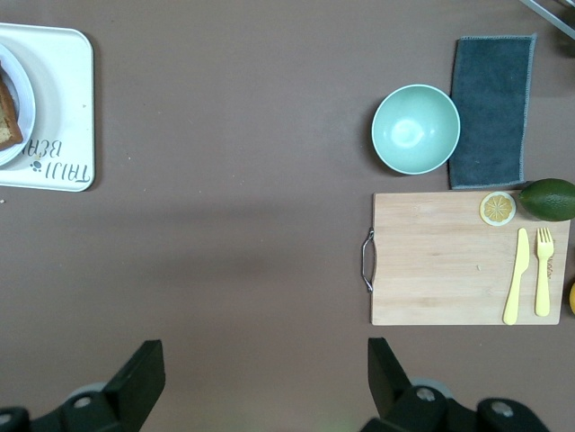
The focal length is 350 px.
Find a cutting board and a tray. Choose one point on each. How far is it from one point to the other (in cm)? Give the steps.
Cutting board: at (444, 267), depth ≈ 60.2 cm
Tray: at (55, 161), depth ≈ 60.3 cm
Difference in the image plane ≈ 70.4 cm
Depth difference = 60.3 − 60.2 = 0.1 cm
Distance = √(difference in the image plane² + depth difference²) = √(70.4² + 0.1²) = 70.4 cm
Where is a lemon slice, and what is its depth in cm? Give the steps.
Location: (498, 207)
Opposite edges: (480, 209), (516, 209)
Apparent size = 516 − 480 = 36 px
Actual size ≈ 6.0 cm
Distance from the camera = focal length × actual size / apparent size = 350 × 6.0 / 36 = 58.3 cm
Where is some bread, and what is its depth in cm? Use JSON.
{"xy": [11, 135], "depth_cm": 55.5}
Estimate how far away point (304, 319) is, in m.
0.633
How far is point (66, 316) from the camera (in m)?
0.649
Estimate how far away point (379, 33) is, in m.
0.554
